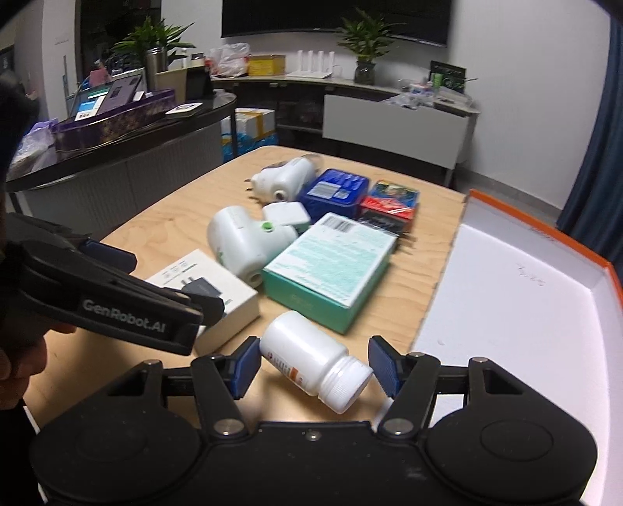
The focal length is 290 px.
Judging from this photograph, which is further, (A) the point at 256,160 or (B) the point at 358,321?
(A) the point at 256,160

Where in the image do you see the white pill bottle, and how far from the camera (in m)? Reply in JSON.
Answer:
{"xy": [314, 361], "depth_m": 0.121}

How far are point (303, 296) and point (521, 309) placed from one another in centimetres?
20.5

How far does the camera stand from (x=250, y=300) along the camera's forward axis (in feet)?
0.62

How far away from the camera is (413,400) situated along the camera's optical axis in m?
0.07

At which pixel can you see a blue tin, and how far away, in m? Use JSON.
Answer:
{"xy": [335, 191], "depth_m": 0.297}

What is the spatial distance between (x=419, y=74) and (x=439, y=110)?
49.5 cm

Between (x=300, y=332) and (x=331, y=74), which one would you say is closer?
(x=300, y=332)

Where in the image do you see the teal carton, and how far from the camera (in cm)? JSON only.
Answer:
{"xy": [331, 269], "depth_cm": 20.7}

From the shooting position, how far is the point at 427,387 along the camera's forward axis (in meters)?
0.07

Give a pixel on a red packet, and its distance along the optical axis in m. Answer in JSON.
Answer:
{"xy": [389, 202], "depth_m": 0.313}

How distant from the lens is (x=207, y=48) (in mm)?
1450

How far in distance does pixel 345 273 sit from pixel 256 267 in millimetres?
63

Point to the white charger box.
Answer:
[206, 288]

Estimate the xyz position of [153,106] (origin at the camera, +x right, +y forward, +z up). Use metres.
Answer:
(-0.314, 0.432, 0.328)

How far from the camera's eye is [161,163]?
53.3 centimetres

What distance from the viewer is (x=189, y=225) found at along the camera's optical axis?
292mm

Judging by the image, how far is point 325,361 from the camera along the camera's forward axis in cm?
12.0

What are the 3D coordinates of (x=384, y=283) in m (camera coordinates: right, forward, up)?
(0.059, 0.242, -0.008)

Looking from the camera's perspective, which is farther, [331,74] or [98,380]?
[331,74]

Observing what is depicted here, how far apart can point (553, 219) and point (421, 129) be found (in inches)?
39.93

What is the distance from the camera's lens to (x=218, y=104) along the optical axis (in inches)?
22.42
